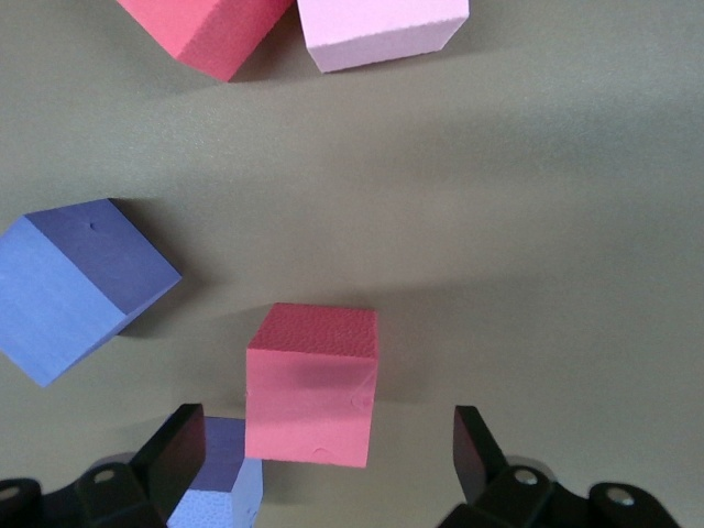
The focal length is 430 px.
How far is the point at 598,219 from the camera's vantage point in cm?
22.8

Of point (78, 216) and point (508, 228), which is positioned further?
point (508, 228)

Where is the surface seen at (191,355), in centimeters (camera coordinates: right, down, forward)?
(-10.0, 5.3, 25.9)

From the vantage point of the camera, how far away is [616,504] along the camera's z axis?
0.093 meters

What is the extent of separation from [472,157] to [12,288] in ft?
0.737

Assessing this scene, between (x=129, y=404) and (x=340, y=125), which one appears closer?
(x=340, y=125)

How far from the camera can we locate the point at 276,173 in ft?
0.744

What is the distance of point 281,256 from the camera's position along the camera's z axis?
24.0cm

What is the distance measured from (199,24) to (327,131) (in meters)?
0.080

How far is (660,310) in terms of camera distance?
242 mm

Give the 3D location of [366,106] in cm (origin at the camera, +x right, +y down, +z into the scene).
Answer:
(0.6, -8.3, 21.6)

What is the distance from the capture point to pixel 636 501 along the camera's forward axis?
3.67 inches

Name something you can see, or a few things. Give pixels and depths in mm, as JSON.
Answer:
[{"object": "red cube", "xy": [310, 384], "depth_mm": 193}]

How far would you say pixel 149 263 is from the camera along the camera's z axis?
22.6cm

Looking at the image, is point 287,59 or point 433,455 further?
point 433,455

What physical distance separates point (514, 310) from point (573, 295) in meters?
0.034

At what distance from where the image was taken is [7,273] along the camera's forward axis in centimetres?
18.4

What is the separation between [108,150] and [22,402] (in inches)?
6.93
